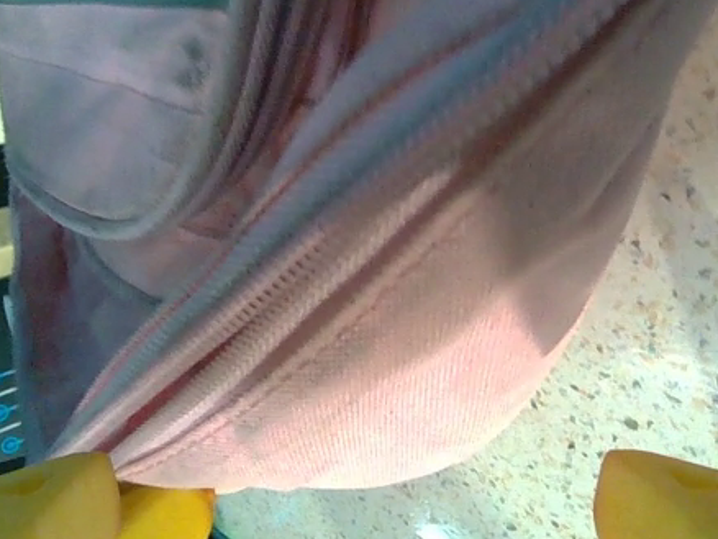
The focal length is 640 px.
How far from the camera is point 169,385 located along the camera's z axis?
0.102 metres

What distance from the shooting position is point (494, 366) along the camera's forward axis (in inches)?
4.43

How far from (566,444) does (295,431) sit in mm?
107

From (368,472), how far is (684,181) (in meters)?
0.091

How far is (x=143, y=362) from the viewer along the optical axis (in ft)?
0.334

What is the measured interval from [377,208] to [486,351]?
3.7cm

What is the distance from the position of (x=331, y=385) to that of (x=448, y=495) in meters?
0.155

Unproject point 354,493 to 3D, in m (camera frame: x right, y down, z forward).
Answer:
(-0.002, 0.103, 0.297)

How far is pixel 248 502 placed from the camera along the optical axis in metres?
0.407

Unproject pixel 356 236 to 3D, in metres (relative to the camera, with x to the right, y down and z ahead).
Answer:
(0.000, -0.005, 0.088)

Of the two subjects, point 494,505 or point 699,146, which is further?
point 494,505

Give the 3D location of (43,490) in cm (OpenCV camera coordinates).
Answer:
(-3.9, 2.7, 7.8)

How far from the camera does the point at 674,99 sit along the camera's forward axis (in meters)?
0.136

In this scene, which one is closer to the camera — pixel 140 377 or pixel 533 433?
pixel 140 377

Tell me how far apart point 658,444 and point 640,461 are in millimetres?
90

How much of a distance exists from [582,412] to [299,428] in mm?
101

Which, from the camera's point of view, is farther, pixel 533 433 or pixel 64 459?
pixel 533 433

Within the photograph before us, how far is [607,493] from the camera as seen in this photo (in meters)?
0.092

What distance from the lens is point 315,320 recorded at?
9.7cm

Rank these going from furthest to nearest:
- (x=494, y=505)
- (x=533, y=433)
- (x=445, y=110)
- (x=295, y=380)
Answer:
(x=494, y=505) → (x=533, y=433) → (x=295, y=380) → (x=445, y=110)

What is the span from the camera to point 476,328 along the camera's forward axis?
0.346ft

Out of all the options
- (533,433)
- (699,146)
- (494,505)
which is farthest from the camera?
(494,505)

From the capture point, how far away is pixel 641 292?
0.156 meters
